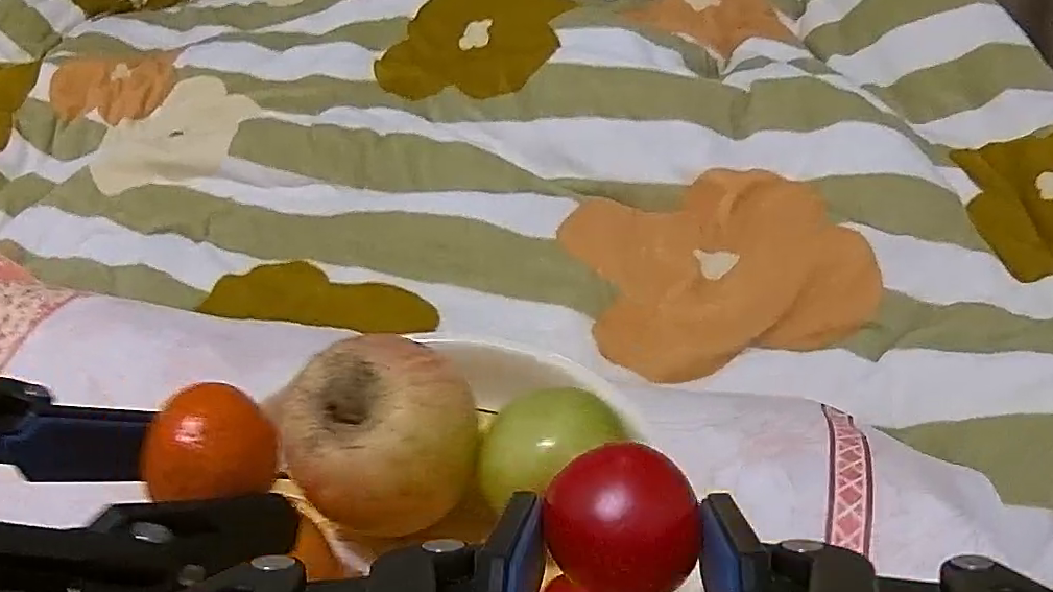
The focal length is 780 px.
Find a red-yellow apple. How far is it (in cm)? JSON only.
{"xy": [375, 422], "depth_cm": 24.8}
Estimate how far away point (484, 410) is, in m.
0.316
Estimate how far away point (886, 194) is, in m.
0.678
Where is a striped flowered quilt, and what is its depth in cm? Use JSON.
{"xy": [833, 186], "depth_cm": 69.7}
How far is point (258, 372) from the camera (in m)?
0.353
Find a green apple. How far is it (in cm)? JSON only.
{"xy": [549, 426], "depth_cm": 25.6}
